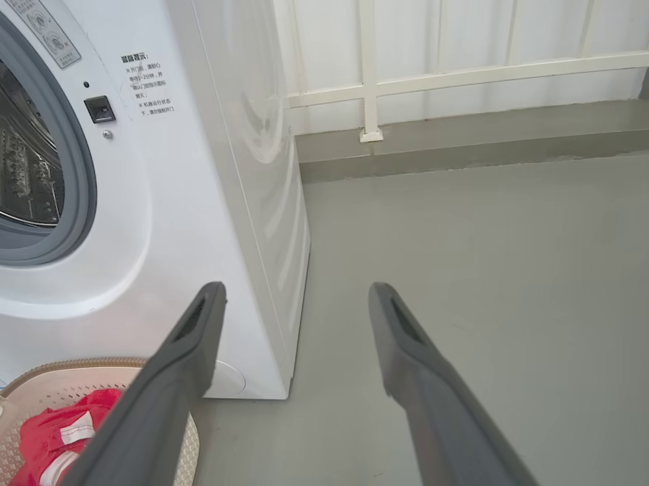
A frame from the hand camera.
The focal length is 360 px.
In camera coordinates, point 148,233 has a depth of 36.0 centimetres.
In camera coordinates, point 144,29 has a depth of 25.8 centimetres.
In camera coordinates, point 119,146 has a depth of 32.6 centimetres.
